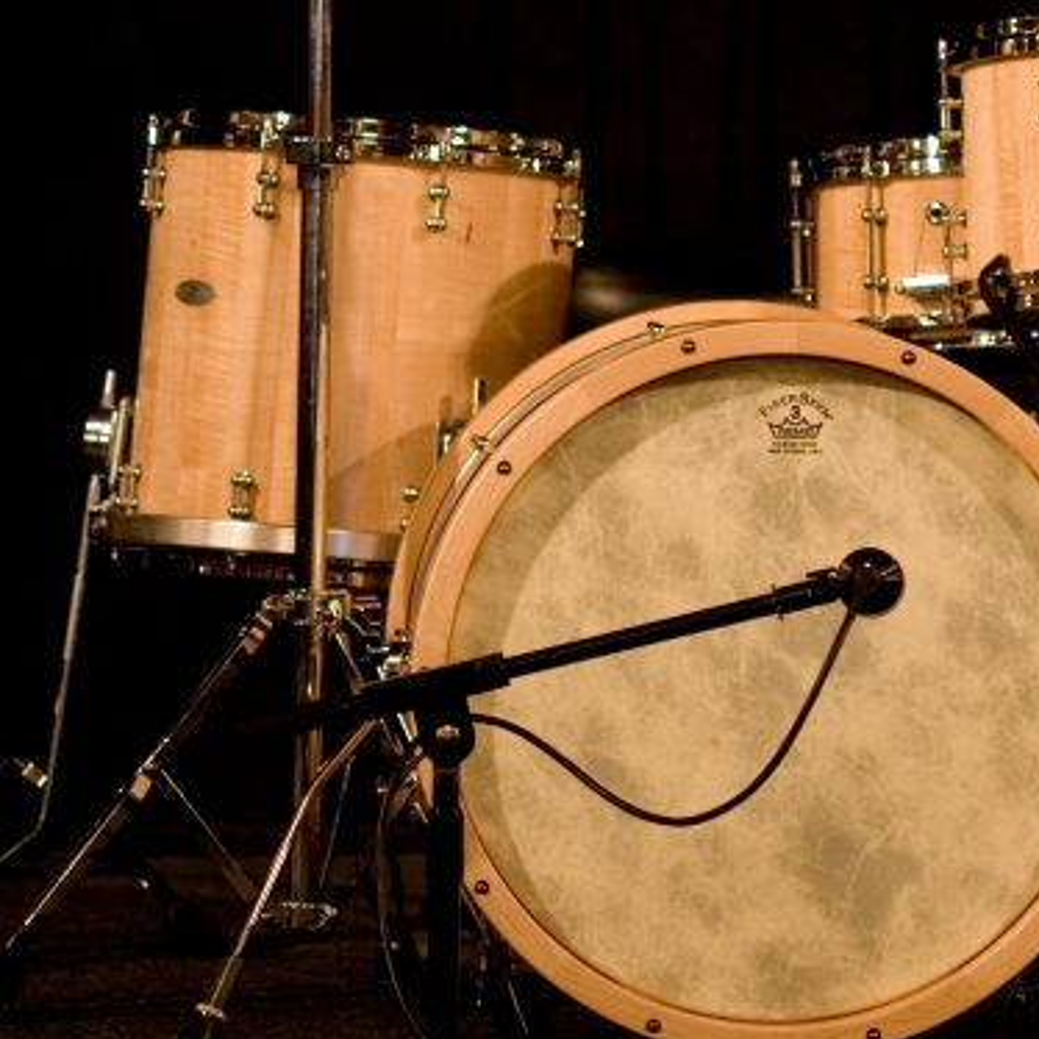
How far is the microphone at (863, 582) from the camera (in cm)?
603.9
